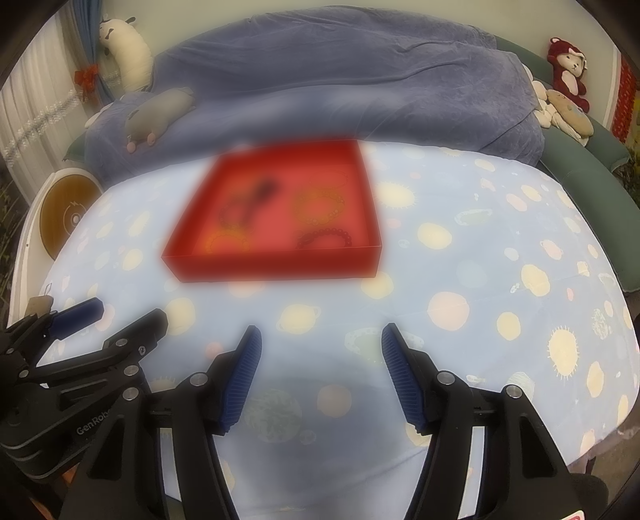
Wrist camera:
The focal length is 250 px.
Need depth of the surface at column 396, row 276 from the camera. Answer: 10.2 inches
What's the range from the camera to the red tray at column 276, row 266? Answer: 9.8 inches
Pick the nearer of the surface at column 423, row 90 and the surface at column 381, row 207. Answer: The surface at column 381, row 207
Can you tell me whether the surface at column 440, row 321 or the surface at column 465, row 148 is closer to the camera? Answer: The surface at column 440, row 321
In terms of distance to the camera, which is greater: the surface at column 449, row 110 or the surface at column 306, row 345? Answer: The surface at column 449, row 110
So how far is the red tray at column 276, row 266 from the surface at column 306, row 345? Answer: 3.3 inches
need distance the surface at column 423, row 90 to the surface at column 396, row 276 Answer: 42.0 inches
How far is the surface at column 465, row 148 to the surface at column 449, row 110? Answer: 6.5 inches
